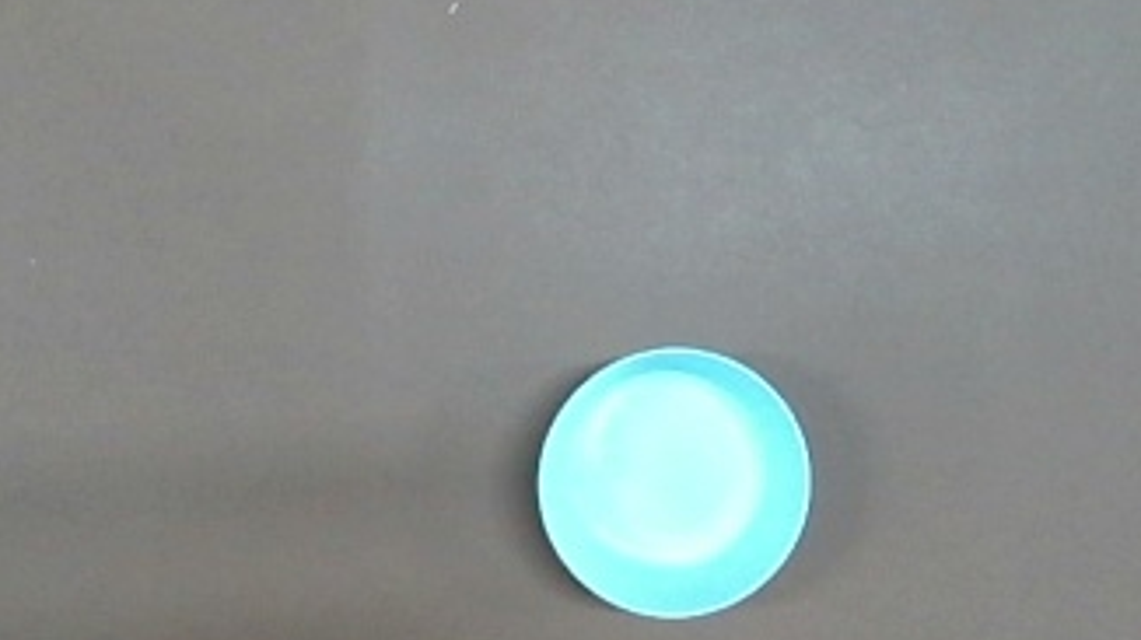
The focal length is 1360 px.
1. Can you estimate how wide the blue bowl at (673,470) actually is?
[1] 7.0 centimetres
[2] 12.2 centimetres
[2] 12.2 centimetres
